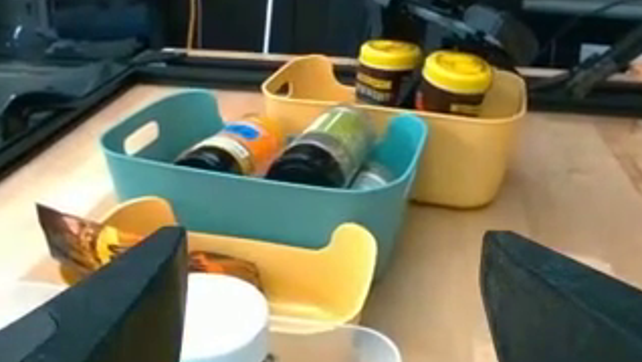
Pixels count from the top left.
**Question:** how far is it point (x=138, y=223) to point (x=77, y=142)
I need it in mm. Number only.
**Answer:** 274

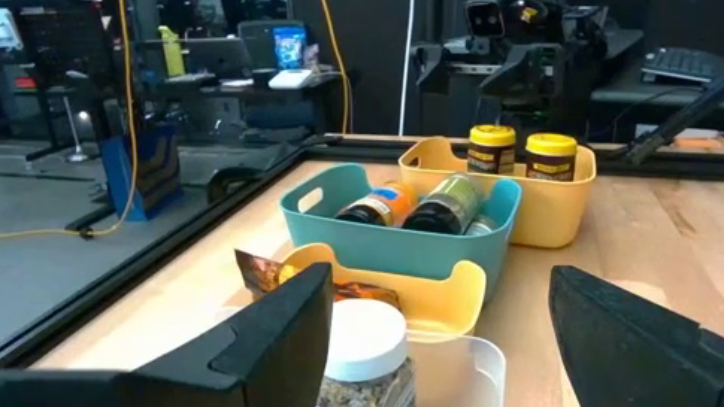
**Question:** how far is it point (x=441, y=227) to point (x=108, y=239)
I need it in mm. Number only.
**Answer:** 2593

